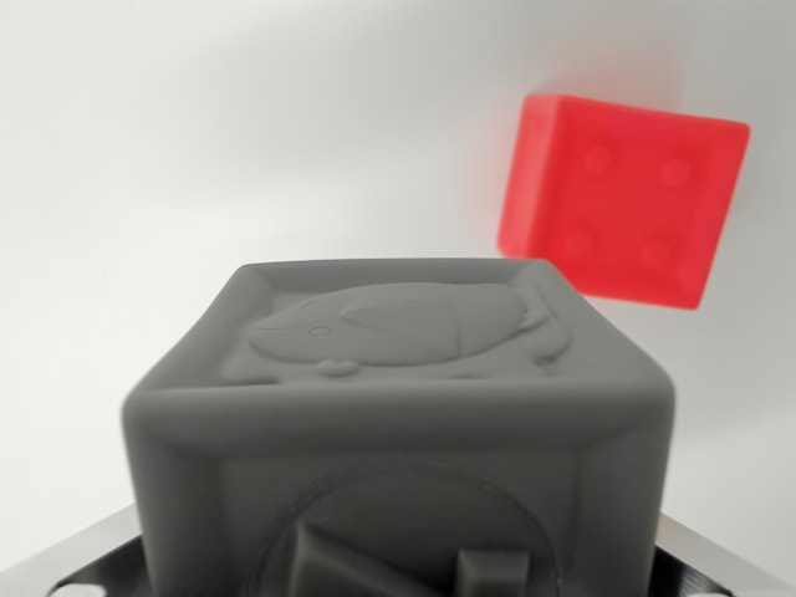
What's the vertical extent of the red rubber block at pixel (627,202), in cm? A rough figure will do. about 5 cm
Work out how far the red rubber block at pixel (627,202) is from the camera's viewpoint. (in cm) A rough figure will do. about 18 cm
